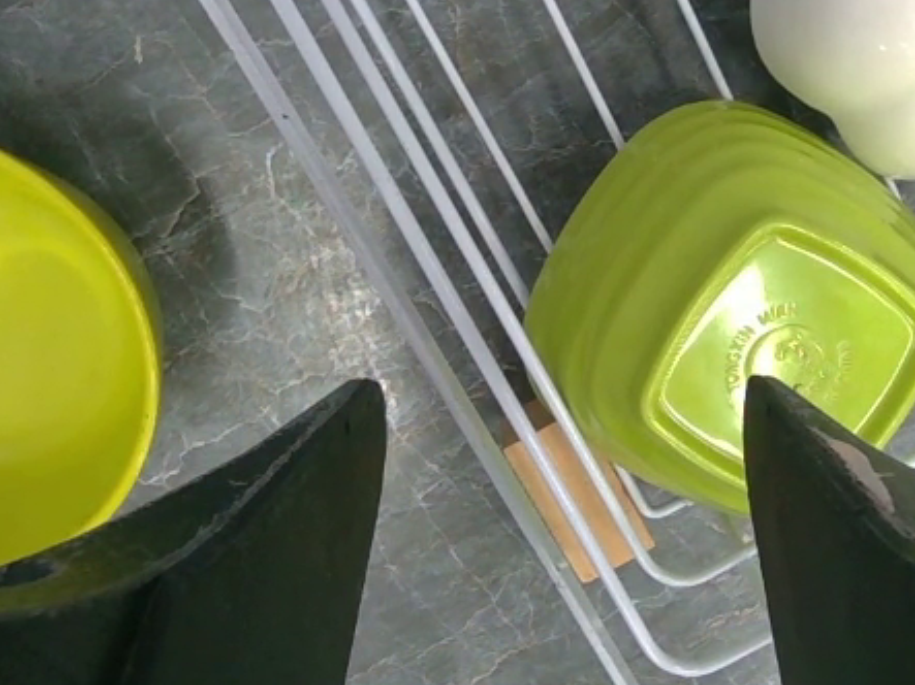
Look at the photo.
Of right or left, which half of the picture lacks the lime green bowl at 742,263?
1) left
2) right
1) left

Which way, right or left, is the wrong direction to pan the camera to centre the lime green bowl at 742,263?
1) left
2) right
1) left

